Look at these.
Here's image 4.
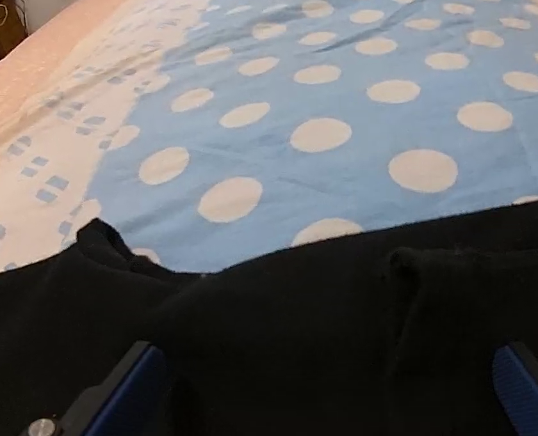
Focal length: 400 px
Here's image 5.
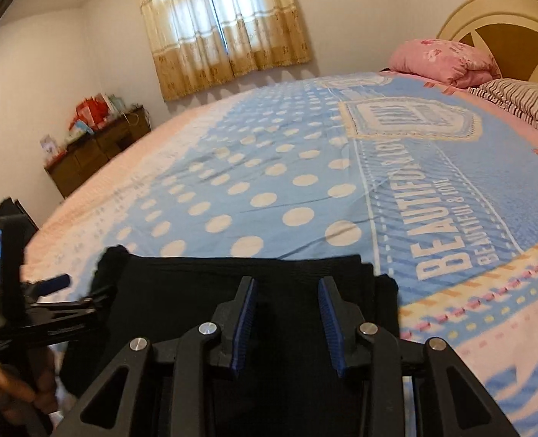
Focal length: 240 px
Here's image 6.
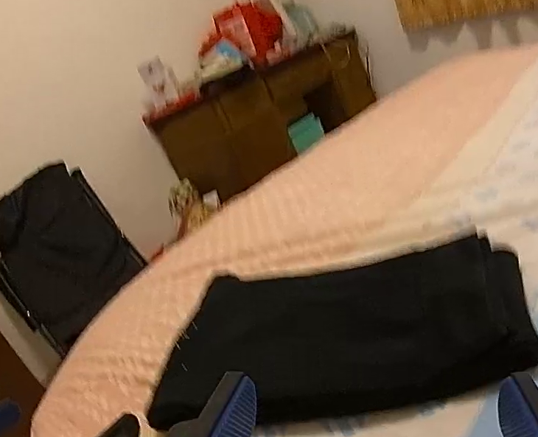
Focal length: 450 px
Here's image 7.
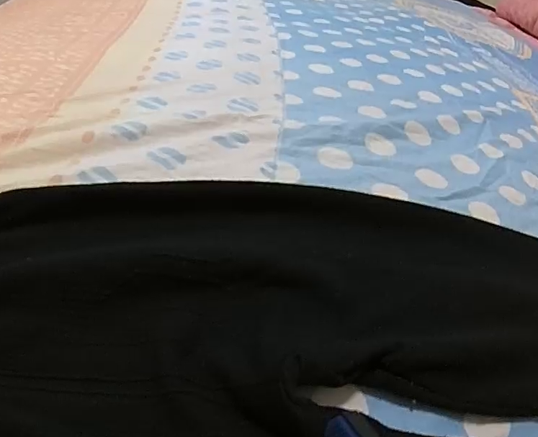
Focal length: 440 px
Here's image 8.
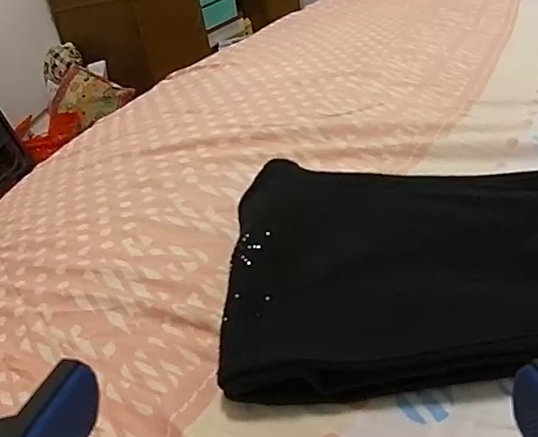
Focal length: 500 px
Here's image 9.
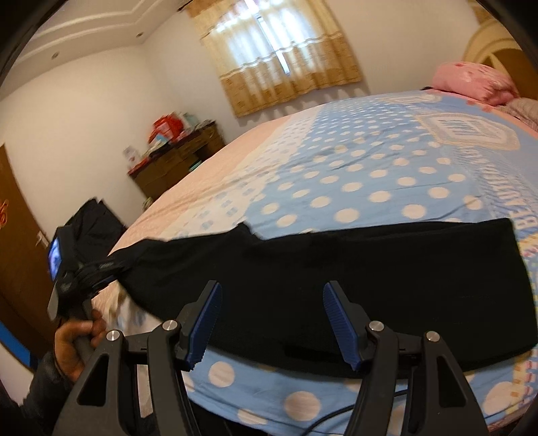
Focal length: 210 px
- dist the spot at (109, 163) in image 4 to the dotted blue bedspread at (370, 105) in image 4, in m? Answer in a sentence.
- A string stretched from the spot at (109, 163) in image 4 to the dotted blue bedspread at (370, 105) in image 4 would measure 0.156 m.
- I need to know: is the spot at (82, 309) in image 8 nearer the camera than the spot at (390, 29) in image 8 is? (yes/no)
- Yes
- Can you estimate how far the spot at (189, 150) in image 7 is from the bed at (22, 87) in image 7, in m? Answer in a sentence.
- The Euclidean distance from the bed at (22, 87) in image 7 to the spot at (189, 150) in image 7 measures 0.233 m.
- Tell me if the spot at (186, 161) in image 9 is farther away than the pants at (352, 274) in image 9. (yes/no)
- Yes
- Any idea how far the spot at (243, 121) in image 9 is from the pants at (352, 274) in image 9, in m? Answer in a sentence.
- The spot at (243, 121) in image 9 and the pants at (352, 274) in image 9 are 2.494 m apart.
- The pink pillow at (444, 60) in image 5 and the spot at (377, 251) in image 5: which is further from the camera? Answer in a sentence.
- Of the pink pillow at (444, 60) in image 5 and the spot at (377, 251) in image 5, the one farther from the camera is the pink pillow at (444, 60) in image 5.
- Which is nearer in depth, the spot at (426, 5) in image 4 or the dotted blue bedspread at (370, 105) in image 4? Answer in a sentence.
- Out of the spot at (426, 5) in image 4 and the dotted blue bedspread at (370, 105) in image 4, closest to the camera is the dotted blue bedspread at (370, 105) in image 4.
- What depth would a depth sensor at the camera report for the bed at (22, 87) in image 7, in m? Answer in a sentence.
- The bed at (22, 87) in image 7 has a depth from the camera of 0.412 m.
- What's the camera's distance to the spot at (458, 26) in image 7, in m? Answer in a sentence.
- Looking through the camera, the spot at (458, 26) in image 7 is about 0.885 m away.
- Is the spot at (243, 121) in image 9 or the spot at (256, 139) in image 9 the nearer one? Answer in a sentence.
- Between the spot at (243, 121) in image 9 and the spot at (256, 139) in image 9, the one that comes first in depth is the spot at (256, 139) in image 9.
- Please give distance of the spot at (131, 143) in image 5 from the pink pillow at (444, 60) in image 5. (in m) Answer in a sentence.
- The estimated distance from the pink pillow at (444, 60) in image 5 to the spot at (131, 143) in image 5 is 2.556 m.
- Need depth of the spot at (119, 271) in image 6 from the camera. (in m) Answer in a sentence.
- The spot at (119, 271) in image 6 appears at a camera distance of 1.780 m.
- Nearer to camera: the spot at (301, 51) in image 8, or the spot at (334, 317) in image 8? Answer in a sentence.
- Of the spot at (334, 317) in image 8 and the spot at (301, 51) in image 8, the one nearer the lens is the spot at (334, 317) in image 8.
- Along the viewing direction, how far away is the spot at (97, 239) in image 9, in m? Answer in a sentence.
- The distance between the lens and the spot at (97, 239) in image 9 is 1.346 m.
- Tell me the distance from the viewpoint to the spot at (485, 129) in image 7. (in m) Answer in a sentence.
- Measured from the camera, the spot at (485, 129) in image 7 is 0.450 m away.
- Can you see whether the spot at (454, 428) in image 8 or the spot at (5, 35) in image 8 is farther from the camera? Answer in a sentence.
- When the spot at (454, 428) in image 8 and the spot at (5, 35) in image 8 are compared by camera distance, the farther is the spot at (5, 35) in image 8.
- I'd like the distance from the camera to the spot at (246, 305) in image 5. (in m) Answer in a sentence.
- Along the camera's viewing axis, the spot at (246, 305) in image 5 is 0.092 m out.
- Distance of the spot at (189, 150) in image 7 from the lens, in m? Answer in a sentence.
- The range from the camera to the spot at (189, 150) in image 7 is 0.334 m.
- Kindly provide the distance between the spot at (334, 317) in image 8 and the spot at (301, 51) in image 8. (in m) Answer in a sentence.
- The Euclidean distance from the spot at (334, 317) in image 8 to the spot at (301, 51) in image 8 measures 0.469 m.
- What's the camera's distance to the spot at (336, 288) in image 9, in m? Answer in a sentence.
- The z-distance from the camera to the spot at (336, 288) in image 9 is 0.102 m.
